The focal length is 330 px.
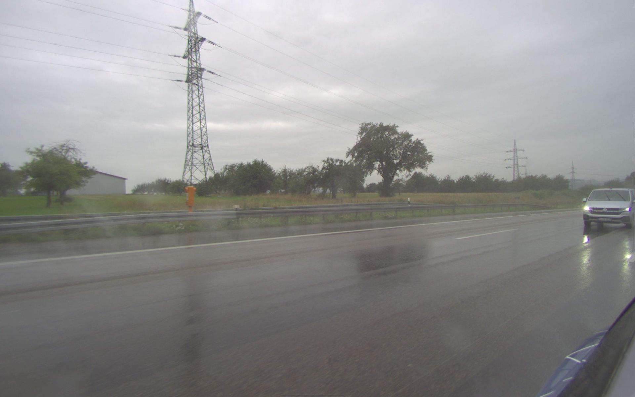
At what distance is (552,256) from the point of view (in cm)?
792

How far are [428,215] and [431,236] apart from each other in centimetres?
1322

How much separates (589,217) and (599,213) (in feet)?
1.48

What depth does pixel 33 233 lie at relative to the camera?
10.4m

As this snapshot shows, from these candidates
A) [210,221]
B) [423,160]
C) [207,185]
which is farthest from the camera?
[207,185]

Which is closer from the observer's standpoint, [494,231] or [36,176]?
[494,231]

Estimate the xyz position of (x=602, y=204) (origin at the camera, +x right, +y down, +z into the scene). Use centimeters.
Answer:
(1451, 49, 1645)

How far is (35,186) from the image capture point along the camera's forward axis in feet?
94.9

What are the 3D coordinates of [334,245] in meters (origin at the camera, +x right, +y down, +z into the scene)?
(0.63, 1.42, 9.53)

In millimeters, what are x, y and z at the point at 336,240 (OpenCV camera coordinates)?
(750, 1395, 10442)

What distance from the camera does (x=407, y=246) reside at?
30.9ft

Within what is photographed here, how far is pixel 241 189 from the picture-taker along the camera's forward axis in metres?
62.6

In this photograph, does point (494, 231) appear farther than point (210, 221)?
No

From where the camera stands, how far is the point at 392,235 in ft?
38.0

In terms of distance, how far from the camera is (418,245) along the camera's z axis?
30.2ft

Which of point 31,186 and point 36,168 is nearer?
point 36,168

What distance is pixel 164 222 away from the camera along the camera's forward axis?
13157 millimetres

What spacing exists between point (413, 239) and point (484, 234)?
3325mm

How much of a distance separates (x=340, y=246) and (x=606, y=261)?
605 cm

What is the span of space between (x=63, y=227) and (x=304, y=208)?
10.1 meters

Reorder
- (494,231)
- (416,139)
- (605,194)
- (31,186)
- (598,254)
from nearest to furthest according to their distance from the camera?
(598,254) → (494,231) → (605,194) → (31,186) → (416,139)

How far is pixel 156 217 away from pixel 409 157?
4948 cm

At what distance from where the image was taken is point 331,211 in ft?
60.7
